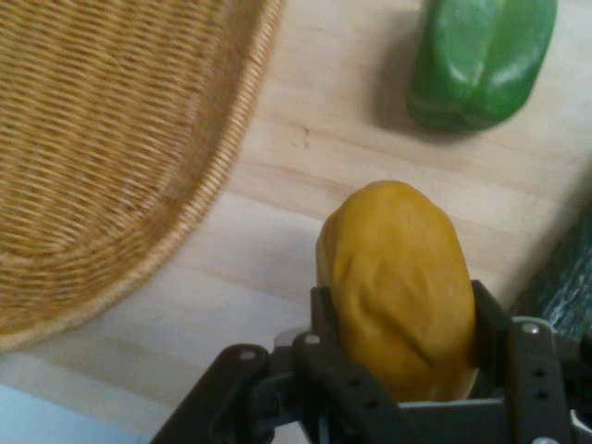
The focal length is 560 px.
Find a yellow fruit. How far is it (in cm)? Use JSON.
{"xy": [391, 265], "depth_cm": 16.4}
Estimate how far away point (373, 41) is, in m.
0.330
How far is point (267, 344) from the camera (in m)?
0.305
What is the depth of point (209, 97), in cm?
32.3
